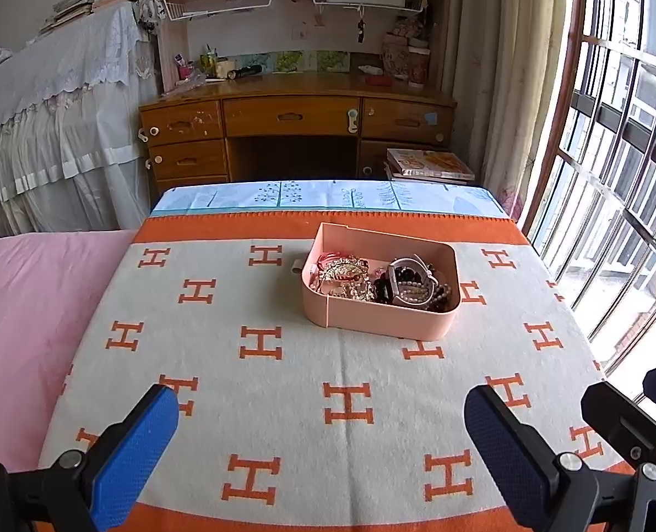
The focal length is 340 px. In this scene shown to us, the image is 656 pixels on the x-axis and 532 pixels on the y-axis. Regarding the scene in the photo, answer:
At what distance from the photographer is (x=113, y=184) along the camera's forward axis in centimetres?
115.3

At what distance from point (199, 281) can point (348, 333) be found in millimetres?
207

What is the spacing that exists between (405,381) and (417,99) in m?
1.049

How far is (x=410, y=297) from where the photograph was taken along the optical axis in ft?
1.311

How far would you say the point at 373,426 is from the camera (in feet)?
0.925

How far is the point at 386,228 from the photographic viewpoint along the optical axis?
1.708 ft

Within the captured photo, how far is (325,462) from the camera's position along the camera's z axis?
255 millimetres

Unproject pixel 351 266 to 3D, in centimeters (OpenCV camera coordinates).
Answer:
(2.9, 0.0, 41.0)

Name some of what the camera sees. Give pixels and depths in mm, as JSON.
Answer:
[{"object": "pink plastic tray", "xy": [378, 318], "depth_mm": 348}]

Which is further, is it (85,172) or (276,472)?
(85,172)

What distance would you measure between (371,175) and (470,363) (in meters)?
1.033

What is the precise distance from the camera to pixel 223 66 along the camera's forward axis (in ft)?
4.299

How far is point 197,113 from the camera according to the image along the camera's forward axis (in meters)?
1.091

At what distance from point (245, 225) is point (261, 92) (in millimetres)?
784

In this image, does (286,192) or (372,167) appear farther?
(372,167)

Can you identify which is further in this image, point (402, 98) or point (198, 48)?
point (198, 48)

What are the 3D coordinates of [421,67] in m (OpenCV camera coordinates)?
(0.377, -0.804, 1.157)

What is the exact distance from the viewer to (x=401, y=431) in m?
0.277
